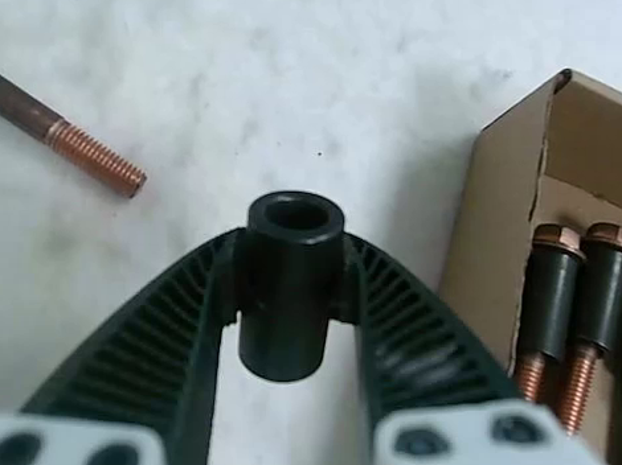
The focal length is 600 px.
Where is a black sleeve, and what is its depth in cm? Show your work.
Position in the image: (287, 313)
Edges: (285, 382), (293, 192)
Apparent size = sqrt((293 - 285)**2 + (382 - 192)**2) = 190 px
Physical size ~ 4.3 cm
Depth = focal length * physical size / apparent size = 600 * 4.3 / 190 = 13.6 cm
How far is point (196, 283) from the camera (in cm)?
11.6
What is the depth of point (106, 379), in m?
0.088
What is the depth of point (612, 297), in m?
0.209
